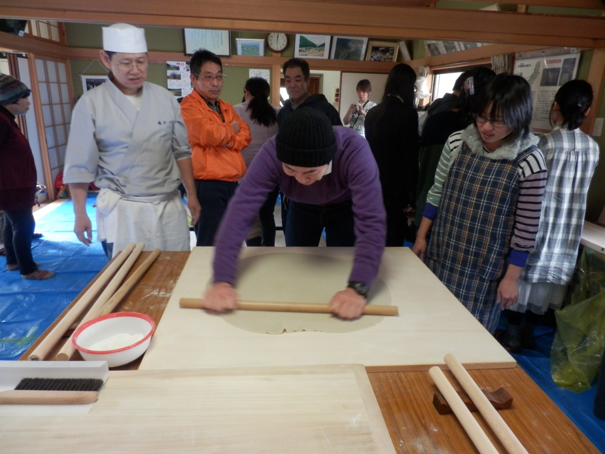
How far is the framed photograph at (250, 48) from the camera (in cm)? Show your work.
Endpoints: (236, 46), (264, 47)
Actual size ~ 33.4 cm
Size in the image = sqrt((264 - 236)**2 + (47 - 46)**2) = 28 px
Focal length ~ 400 px
Distance = focal length * actual size / size in the image = 400 * 33.4 / 28 = 477.1 cm
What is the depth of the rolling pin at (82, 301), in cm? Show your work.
Endpoints: (133, 243), (33, 360)
Actual size ~ 36.1 cm
Size in the image = sqrt((133 - 33)**2 + (360 - 243)**2) = 154 px
Distance = focal length * actual size / size in the image = 400 * 36.1 / 154 = 93.8 cm
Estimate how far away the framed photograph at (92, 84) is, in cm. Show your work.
Endpoints: (80, 77), (107, 77)
Actual size ~ 32.8 cm
Size in the image = 107 - 80 = 27 px
Distance = focal length * actual size / size in the image = 400 * 32.8 / 27 = 485.9 cm
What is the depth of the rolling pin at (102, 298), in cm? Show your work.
Endpoints: (144, 245), (60, 360)
Actual size ~ 36.3 cm
Size in the image = sqrt((144 - 60)**2 + (360 - 245)**2) = 142 px
Distance = focal length * actual size / size in the image = 400 * 36.3 / 142 = 102.3 cm
